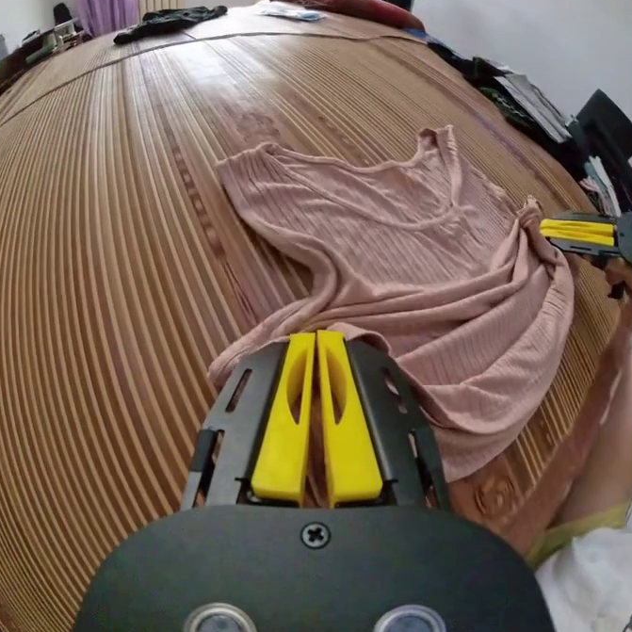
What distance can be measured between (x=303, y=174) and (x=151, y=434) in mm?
305

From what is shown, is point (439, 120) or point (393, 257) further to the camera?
point (439, 120)

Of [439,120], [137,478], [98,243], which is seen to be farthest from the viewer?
[439,120]

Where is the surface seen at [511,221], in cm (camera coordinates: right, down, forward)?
(30.2, -15.1, 33.2)

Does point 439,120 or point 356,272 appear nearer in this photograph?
point 356,272

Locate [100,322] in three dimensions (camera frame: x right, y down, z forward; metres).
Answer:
(-0.202, 0.003, 0.200)

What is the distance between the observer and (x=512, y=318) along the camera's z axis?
248mm

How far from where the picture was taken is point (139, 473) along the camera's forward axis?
6.44 inches

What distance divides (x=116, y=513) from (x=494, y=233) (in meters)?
0.53

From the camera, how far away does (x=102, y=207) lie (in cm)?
24.0

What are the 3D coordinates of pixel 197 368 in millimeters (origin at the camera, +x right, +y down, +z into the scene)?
(-98, 42, 203)

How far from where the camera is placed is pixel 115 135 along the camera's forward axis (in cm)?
28.3

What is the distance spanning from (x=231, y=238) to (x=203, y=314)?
8.1cm

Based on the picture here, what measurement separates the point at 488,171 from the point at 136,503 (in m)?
0.68

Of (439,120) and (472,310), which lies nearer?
(472,310)

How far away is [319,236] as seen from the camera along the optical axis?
0.25 m

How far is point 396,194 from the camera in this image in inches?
11.71

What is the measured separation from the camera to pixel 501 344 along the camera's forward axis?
0.24m

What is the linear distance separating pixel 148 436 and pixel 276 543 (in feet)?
0.60

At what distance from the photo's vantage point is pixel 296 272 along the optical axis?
0.24 metres

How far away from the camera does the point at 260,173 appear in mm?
271

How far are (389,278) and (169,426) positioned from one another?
23.4 centimetres

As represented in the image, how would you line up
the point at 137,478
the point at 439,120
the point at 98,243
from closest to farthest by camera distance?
the point at 137,478
the point at 98,243
the point at 439,120
